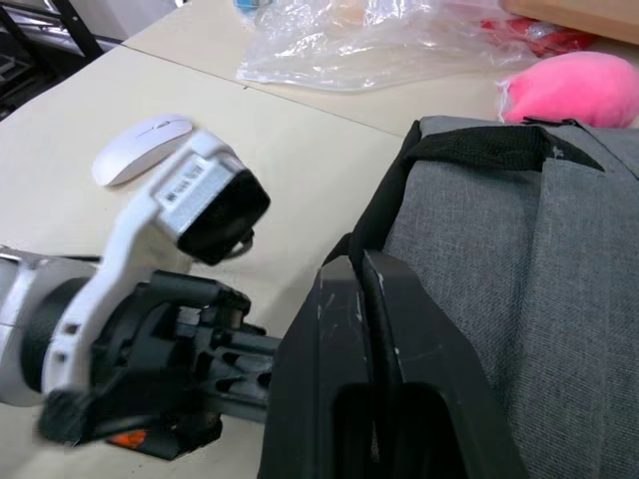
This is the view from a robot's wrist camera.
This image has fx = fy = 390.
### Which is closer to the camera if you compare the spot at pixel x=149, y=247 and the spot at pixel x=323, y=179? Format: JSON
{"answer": "spot at pixel x=149, y=247"}

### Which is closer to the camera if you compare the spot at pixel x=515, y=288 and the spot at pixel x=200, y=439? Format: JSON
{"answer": "spot at pixel x=515, y=288"}

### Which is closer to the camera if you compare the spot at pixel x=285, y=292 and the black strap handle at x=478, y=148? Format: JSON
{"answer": "black strap handle at x=478, y=148"}

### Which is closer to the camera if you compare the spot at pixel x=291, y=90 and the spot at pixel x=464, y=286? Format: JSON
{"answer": "spot at pixel x=464, y=286"}

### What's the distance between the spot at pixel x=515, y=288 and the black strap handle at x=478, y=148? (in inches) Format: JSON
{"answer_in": 2.3}

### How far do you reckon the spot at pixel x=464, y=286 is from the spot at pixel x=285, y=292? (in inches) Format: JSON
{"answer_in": 6.3}

